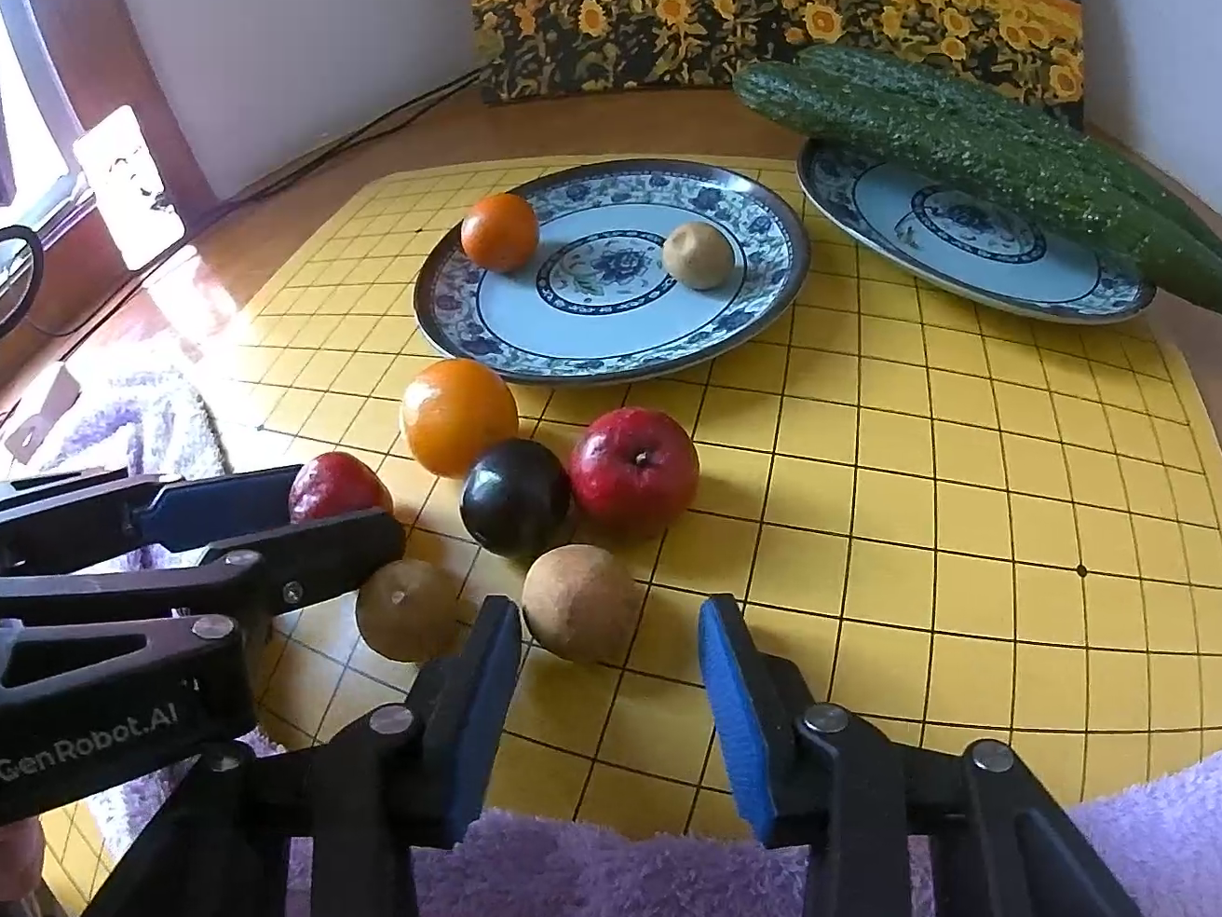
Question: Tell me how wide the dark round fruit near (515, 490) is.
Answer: ~1.0 inches

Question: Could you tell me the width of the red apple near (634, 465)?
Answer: ~1.1 inches

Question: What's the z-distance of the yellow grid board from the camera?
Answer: ~5.2 inches

